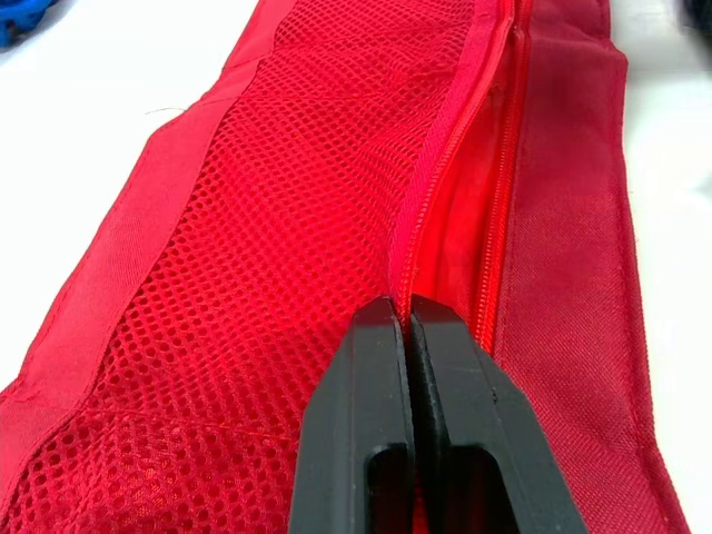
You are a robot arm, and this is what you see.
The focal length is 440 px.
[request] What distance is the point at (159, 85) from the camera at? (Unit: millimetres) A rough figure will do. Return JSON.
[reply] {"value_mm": 209}
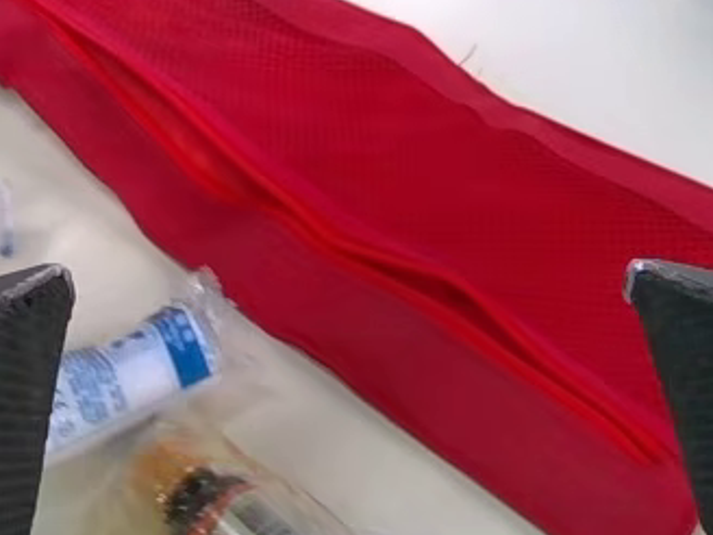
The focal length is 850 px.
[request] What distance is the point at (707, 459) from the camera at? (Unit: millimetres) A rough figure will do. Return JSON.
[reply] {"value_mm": 92}
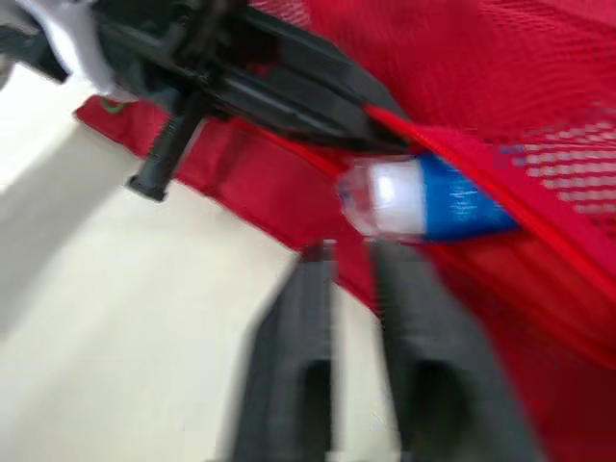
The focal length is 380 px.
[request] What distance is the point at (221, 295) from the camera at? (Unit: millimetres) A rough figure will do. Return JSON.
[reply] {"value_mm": 158}
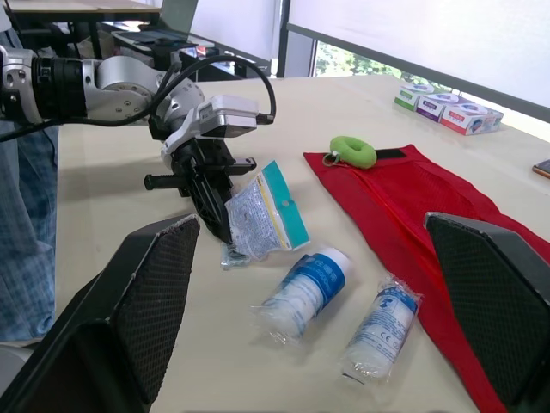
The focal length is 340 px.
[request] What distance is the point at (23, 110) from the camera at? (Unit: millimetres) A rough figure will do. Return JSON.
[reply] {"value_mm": 298}
